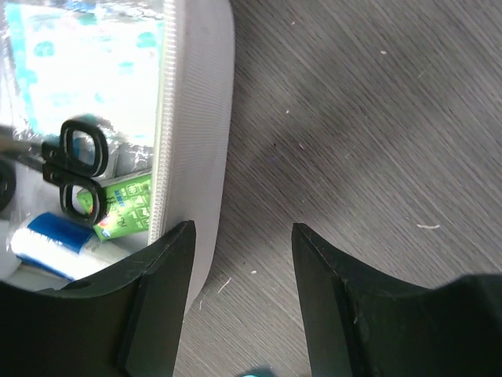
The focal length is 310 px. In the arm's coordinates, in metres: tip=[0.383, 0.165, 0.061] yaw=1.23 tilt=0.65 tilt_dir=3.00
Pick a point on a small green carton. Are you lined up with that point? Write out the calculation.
Small green carton: at (129, 192)
Going straight down, the gripper lands at: (255, 202)
Error right in the image ≈ -0.071 m
Error up in the image ≈ 0.011 m
Image right, in the arm's axes = (cos(yaw), sin(yaw)) = (cos(1.23), sin(1.23)) = (0.334, 0.942)
Image up, in the arm's axes = (-sin(yaw), cos(yaw)) = (-0.942, 0.334)
Move = error right × image right + error up × image up = -0.071 × (0.334, 0.942) + 0.011 × (-0.942, 0.334) = (-0.034, -0.063) m
Target = tip + move = (0.383, 0.165) + (-0.034, -0.063) = (0.349, 0.102) m
Length of the move = √((-0.034)² + (-0.063)²) = 0.072 m
Lined up (within 0.02 m)? 0.072 ≥ 0.02, so no
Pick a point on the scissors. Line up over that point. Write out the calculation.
Scissors: at (61, 169)
Going straight down, the gripper lands at: (255, 202)
Error right in the image ≈ -0.114 m
Error up in the image ≈ 0.023 m
Image right, in the arm's axes = (cos(yaw), sin(yaw)) = (cos(1.23), sin(1.23)) = (0.334, 0.942)
Image up, in the arm's axes = (-sin(yaw), cos(yaw)) = (-0.942, 0.334)
Move = error right × image right + error up × image up = -0.114 × (0.334, 0.942) + 0.023 × (-0.942, 0.334) = (-0.060, -0.100) m
Target = tip + move = (0.383, 0.165) + (-0.060, -0.100) = (0.323, 0.065) m
Length of the move = √((-0.060)² + (-0.100)²) = 0.117 m
Lined up to begin with (within 0.02 m)? 0.117 ≥ 0.02, so no
